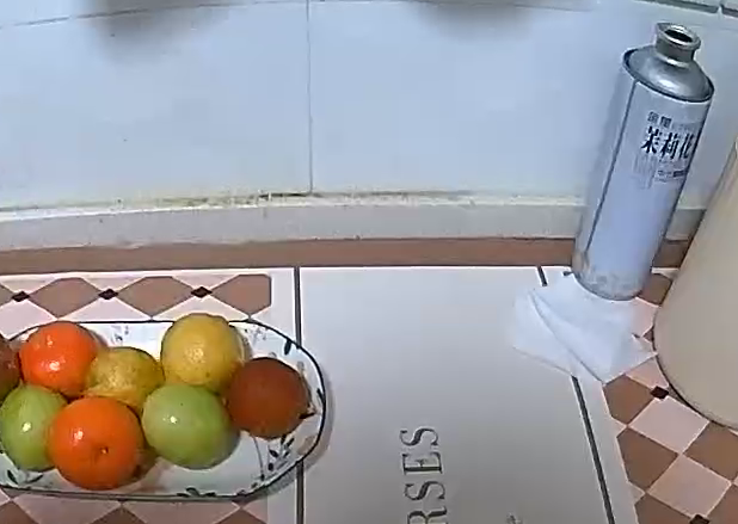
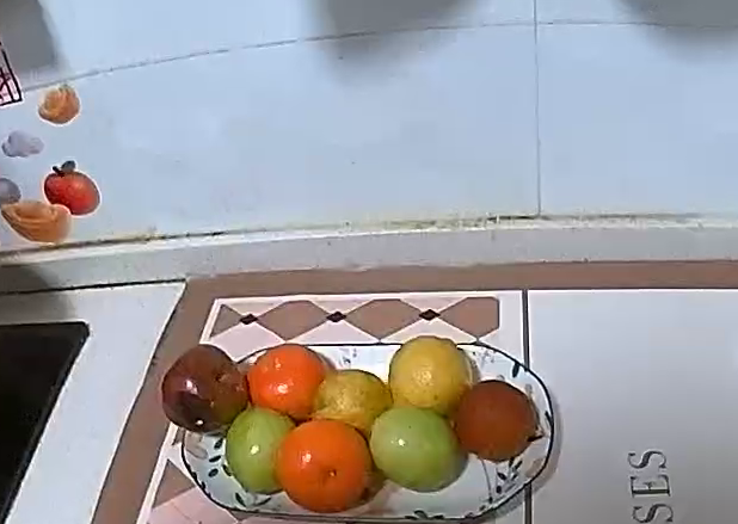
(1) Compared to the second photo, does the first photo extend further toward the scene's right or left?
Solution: Right.
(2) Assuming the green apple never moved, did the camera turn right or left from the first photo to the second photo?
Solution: Left.
